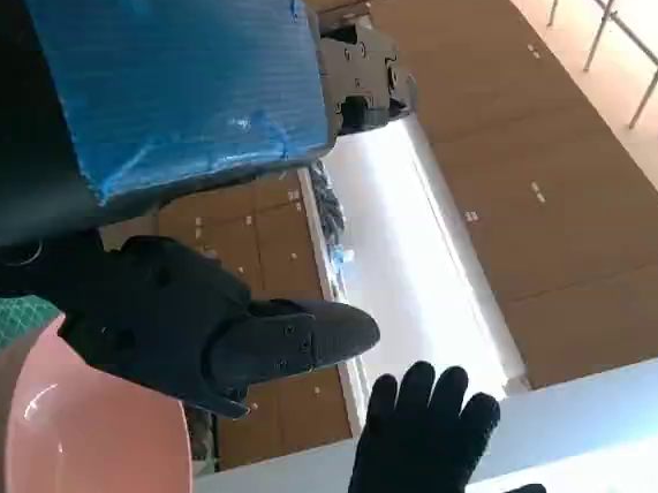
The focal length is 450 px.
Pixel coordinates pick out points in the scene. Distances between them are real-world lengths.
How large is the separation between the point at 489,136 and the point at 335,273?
108.8cm

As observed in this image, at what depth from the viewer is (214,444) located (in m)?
1.690

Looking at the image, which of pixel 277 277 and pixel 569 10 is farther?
pixel 569 10

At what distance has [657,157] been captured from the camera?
251.4 cm

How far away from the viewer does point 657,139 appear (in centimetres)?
257.7

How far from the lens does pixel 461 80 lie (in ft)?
8.815

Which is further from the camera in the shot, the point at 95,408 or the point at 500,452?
the point at 500,452

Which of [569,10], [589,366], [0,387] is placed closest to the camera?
[0,387]

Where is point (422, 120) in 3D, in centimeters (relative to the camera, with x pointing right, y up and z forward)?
(53.2, 71.6, 256.8)

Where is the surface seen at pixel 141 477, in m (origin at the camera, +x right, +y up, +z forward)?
(-0.138, -0.170, 0.329)

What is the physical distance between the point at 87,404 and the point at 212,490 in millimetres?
858

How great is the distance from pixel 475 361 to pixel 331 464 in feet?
3.898

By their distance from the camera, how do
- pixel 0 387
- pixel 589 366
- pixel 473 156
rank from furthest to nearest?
pixel 473 156, pixel 589 366, pixel 0 387

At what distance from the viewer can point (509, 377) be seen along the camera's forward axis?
1777 mm

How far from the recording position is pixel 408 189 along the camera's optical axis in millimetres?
2665

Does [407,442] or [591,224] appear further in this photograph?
[591,224]

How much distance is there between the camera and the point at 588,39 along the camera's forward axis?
10.161 feet

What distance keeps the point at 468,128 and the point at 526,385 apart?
55.35 inches

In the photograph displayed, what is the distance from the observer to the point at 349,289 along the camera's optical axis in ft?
7.794

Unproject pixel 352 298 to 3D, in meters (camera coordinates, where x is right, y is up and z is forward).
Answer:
(0.121, -0.272, 2.339)

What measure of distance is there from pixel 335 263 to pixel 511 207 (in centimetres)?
91.8

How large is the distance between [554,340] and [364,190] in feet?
4.687

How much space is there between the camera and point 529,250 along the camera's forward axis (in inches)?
76.21
